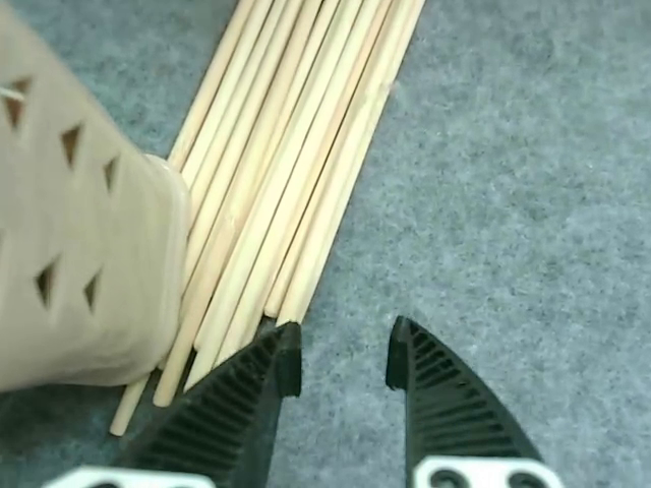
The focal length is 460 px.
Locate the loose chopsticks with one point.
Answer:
[295, 174]

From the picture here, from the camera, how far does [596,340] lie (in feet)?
0.528

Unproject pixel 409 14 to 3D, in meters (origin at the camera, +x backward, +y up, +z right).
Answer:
(-0.181, 0.090, 0.028)

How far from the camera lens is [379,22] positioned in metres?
0.180

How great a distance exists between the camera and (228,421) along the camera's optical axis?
9.0cm

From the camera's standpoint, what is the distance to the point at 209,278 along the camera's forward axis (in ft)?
0.510

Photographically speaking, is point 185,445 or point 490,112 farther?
point 490,112

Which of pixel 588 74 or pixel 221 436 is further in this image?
pixel 588 74

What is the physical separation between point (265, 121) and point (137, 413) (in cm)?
10.8

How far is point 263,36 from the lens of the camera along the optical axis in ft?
0.574

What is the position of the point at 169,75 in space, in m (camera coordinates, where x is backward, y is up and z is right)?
(-0.173, 0.063, -0.063)

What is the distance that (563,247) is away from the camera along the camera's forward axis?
6.60 inches

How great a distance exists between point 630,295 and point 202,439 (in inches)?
6.04

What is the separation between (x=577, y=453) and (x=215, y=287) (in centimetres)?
13.3

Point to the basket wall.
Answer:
(71, 233)

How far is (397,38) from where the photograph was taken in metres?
0.179

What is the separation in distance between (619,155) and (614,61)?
4.1 cm

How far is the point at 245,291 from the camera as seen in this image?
156mm

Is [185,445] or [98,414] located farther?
[98,414]
